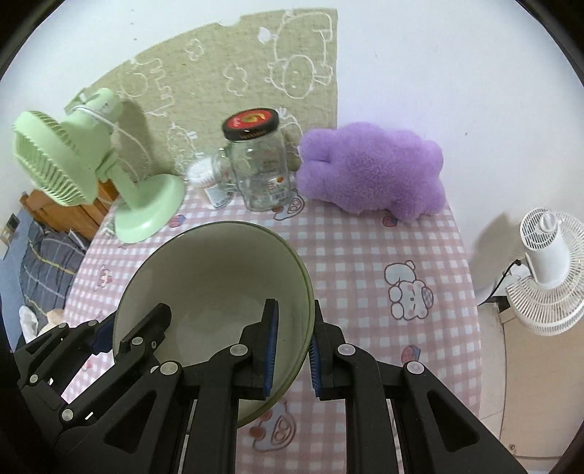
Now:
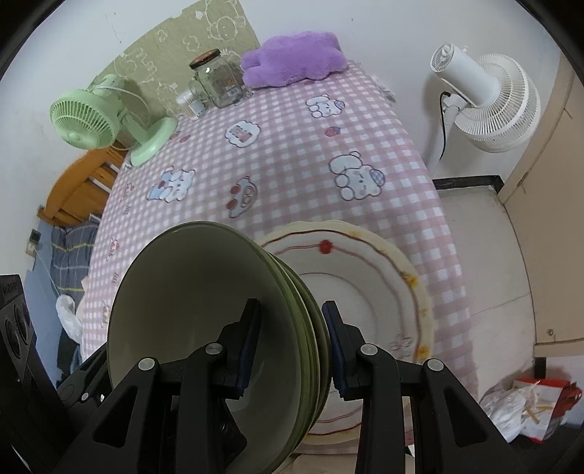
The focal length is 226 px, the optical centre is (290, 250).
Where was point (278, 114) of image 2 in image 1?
[342, 284]
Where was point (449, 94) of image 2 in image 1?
[520, 263]
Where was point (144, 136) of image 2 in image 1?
[136, 198]
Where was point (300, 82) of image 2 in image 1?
[378, 216]
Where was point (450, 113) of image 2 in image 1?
[509, 279]
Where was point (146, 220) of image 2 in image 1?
hidden
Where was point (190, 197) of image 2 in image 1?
hidden
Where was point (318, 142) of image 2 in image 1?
hidden
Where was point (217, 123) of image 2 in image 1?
hidden
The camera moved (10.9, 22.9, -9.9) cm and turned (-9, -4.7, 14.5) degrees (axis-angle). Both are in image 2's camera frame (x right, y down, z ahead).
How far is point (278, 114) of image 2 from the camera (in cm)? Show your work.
In image 1: (342, 284)
Lens distortion: too large to triangulate
Estimated depth ~ 35.8 cm
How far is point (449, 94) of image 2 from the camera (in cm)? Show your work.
In image 1: (520, 263)
Lens distortion: too large to triangulate
Estimated depth ~ 32.8 cm
